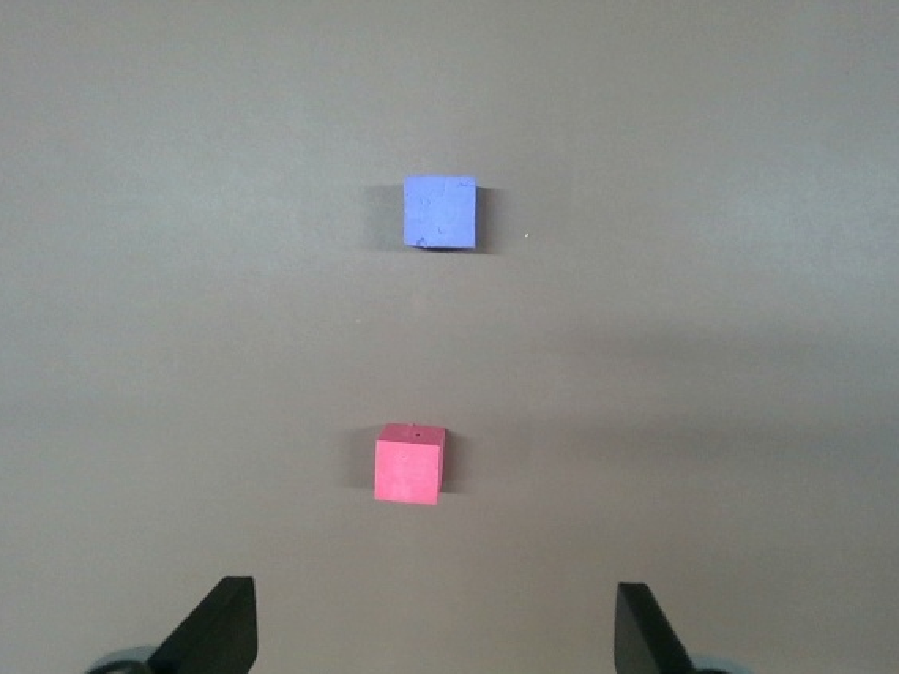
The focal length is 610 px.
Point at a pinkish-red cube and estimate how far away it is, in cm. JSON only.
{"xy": [409, 464], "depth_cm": 57.3}
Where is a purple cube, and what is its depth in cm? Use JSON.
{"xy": [442, 213], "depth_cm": 52.6}
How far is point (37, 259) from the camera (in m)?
0.60
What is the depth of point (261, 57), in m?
0.56
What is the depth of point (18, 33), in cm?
55.9
